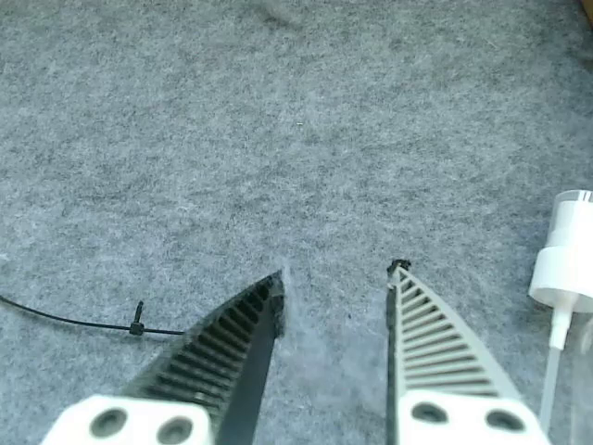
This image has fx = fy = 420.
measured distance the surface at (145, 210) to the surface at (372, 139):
0.111 metres
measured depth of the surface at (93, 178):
0.209 metres
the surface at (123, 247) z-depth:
0.193 metres
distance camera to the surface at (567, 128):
0.181 metres
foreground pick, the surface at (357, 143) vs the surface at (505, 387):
The surface at (505, 387)
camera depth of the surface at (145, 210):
0.198 metres
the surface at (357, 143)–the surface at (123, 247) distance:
0.118 metres
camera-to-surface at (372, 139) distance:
0.193 metres
